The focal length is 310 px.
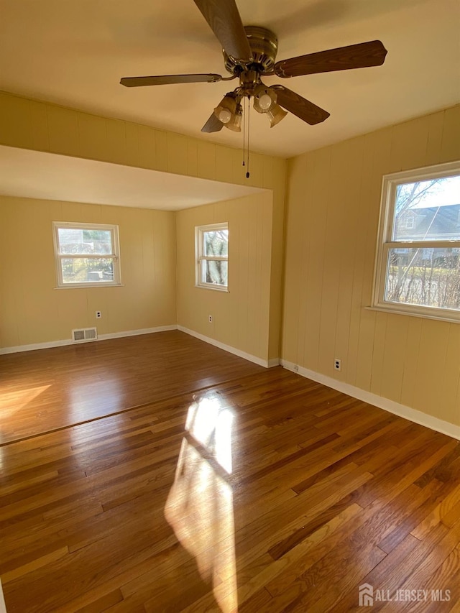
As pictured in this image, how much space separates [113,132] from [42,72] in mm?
699

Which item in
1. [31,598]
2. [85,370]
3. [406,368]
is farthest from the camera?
[85,370]

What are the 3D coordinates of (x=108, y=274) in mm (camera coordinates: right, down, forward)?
(-2139, -555, 5379)

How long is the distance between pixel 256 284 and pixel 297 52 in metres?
2.63

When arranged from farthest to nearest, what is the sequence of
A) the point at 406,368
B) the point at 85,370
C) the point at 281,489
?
the point at 85,370, the point at 406,368, the point at 281,489

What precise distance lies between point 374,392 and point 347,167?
7.45 feet

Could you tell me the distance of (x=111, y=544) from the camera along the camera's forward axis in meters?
1.57

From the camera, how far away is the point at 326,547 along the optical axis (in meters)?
1.56

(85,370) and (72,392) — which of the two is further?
(85,370)

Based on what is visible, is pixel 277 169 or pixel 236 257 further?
pixel 236 257

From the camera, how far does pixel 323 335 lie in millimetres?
3492

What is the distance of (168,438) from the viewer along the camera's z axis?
248 cm

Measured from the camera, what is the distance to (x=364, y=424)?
2.71m

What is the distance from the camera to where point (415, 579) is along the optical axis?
142 cm

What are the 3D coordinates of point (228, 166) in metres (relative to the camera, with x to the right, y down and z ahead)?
(-0.01, -1.50, 3.28)

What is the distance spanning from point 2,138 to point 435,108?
3264 mm

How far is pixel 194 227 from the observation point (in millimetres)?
5316

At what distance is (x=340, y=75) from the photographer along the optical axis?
193 centimetres

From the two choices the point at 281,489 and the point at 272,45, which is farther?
the point at 281,489

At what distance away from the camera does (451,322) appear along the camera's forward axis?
96.7 inches

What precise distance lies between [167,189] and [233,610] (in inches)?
146

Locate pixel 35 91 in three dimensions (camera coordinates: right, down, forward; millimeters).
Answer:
(-1372, -1517, 2162)

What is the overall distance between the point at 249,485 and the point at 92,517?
3.09 ft
